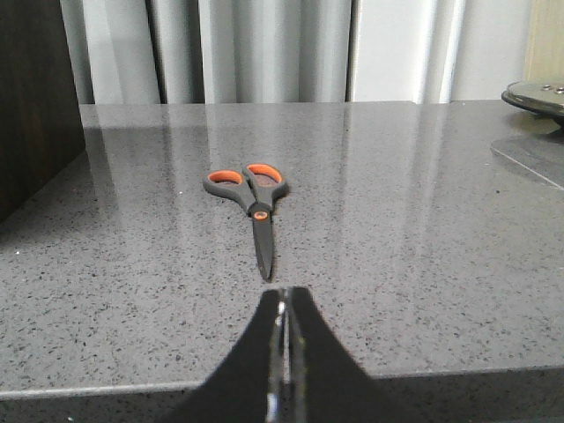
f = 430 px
- Relative to where the hand is now, is the scissors at 256,189 left or right?
- Left.
